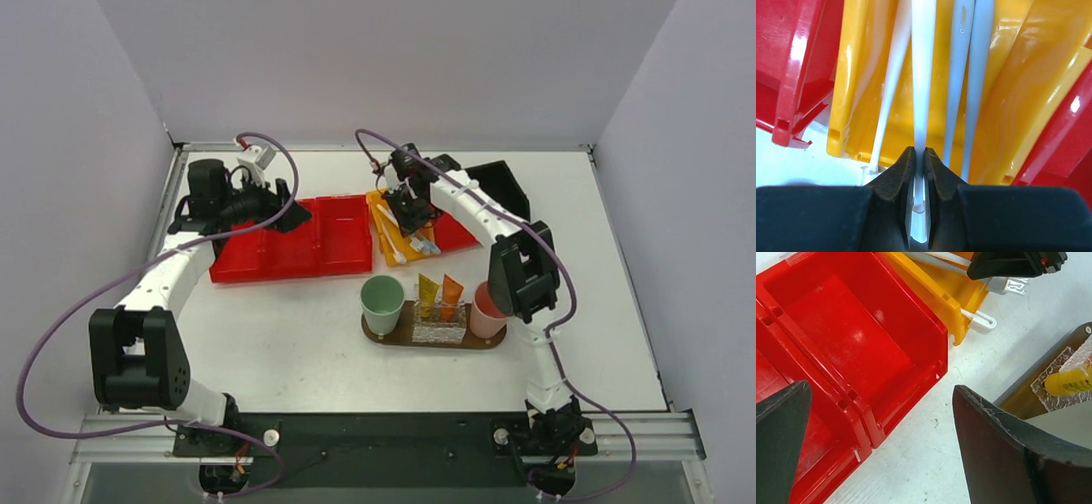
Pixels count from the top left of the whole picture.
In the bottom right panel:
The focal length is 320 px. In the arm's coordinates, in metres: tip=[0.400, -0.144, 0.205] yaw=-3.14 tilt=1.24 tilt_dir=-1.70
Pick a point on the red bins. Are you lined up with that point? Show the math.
Red bins: pixel (853, 326)
Going straight down, the gripper lands at: (818, 428)
Offset right in the picture ≈ 0.029 m
Offset up in the picture ≈ 0.113 m
Picture right, in the arm's axes = (cos(yaw), sin(yaw)) = (cos(-3.14), sin(-3.14)) = (-1.000, -0.002)
Picture up, in the arm's axes = (-sin(yaw), cos(yaw)) = (0.002, -1.000)
Move = offset right * picture right + offset up * picture up = 0.029 * (-1.000, -0.002) + 0.113 * (0.002, -1.000) = (-0.029, -0.113) m
Goal = tip + move = (0.400, -0.144) + (-0.029, -0.113) = (0.371, -0.257) m
Distance to move = sqrt((-0.029)^2 + (-0.113)^2) = 0.117 m
Lined up (within 0.02 m)? 0.117 >= 0.02, so no
